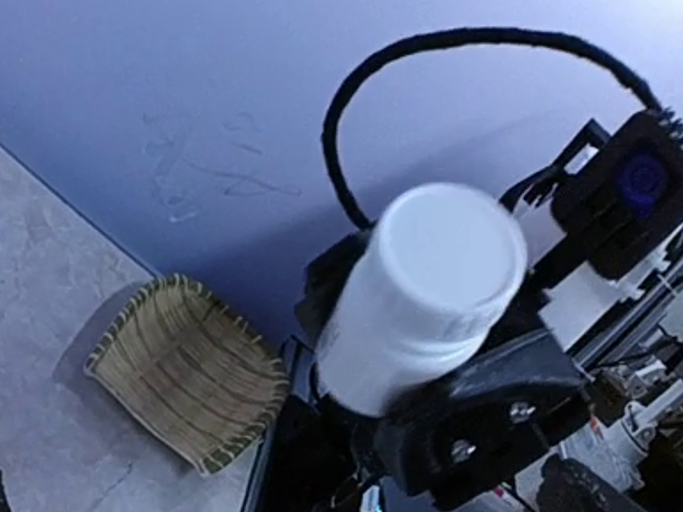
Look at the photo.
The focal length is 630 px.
Question: Right or left: which direction should I push the round white cap seen at [452, 250] to widen its gap from the photo's centre line?
Answer: right

Question: Was the camera aimed too far right to have the round white cap seen at [452, 250] centred?
Answer: no

